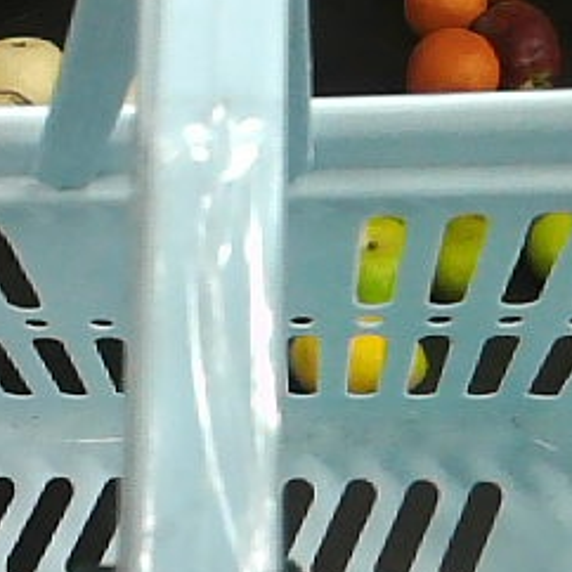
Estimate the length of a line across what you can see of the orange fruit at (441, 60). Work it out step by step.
Real size ≈ 6.8 cm
Endpoints: (410, 60), (497, 60)
Apparent size = 497 - 410 = 87 px
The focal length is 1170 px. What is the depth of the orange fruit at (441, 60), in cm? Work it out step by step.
Distance = focal length · real size / apparent size = 1170 · 6.8 / 87 = 91.4 cm
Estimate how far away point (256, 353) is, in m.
0.099
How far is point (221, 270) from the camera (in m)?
0.101
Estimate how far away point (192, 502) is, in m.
0.094
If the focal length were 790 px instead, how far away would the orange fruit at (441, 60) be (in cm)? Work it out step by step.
Distance = focal length · real size / apparent size = 790 · 6.8 / 87 = 61.7 cm
